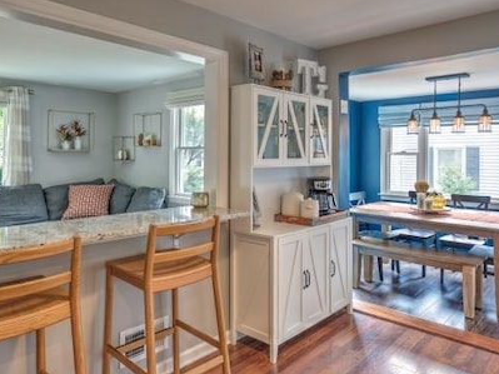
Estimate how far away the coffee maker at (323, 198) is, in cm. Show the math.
Edge pixels: (322, 177), (322, 215)
Physical span ≈ 31.5 cm
Span in the image = 215 - 177 = 38 px
Focal length ≈ 400 px
Distance = focal length × physical span / span in the image = 400 × 31.5 / 38 = 331.6 cm
